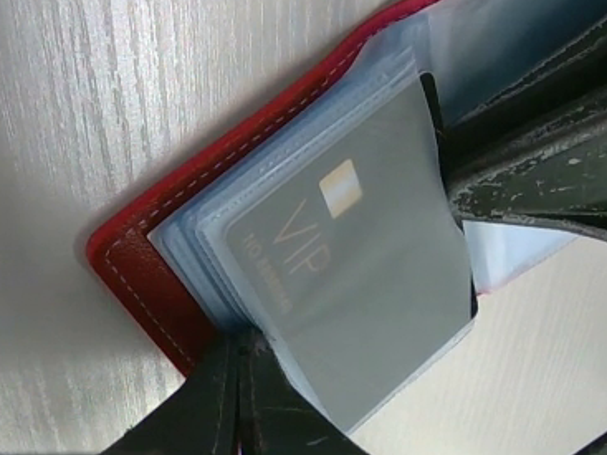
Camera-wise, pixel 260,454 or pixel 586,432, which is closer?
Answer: Pixel 260,454.
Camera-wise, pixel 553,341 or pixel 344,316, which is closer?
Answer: Pixel 344,316.
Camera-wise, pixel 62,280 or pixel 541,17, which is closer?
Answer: Pixel 62,280.
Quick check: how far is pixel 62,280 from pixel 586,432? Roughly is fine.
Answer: 13 inches.
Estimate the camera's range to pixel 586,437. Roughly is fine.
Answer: 14 inches.
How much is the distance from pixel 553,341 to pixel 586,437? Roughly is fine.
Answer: 5 inches.
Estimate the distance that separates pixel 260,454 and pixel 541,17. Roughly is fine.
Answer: 5 inches.
